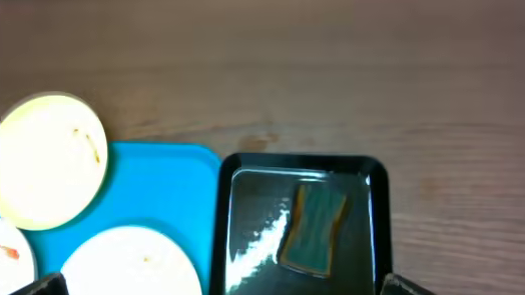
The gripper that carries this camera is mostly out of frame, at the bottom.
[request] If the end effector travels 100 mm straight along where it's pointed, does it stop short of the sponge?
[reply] yes
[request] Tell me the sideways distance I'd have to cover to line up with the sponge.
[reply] Estimate: 102 mm right.
